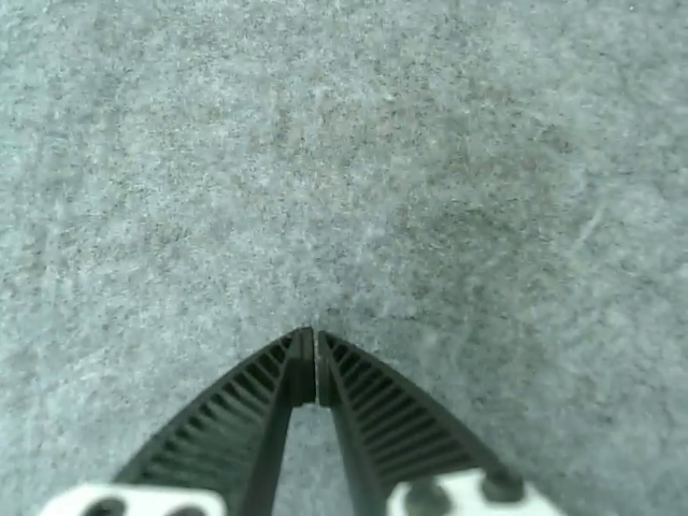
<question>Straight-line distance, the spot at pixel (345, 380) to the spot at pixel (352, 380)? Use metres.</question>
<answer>In the real scene, the spot at pixel (345, 380) and the spot at pixel (352, 380) are separated by 0.003 metres, point to point.</answer>
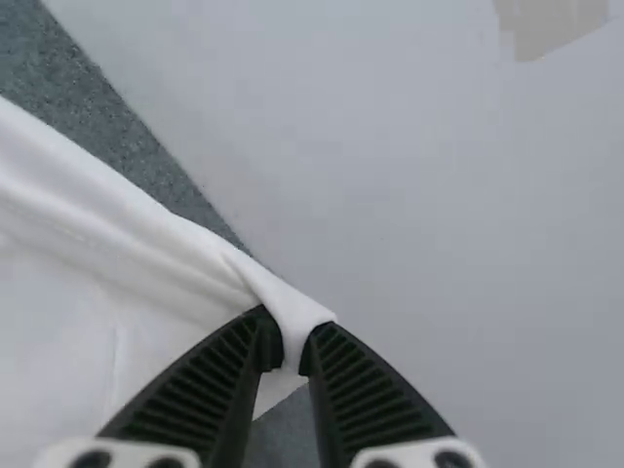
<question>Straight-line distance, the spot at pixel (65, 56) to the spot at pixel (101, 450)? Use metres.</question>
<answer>In the real scene, the spot at pixel (65, 56) and the spot at pixel (101, 450) are separated by 0.469 metres, point to point.</answer>
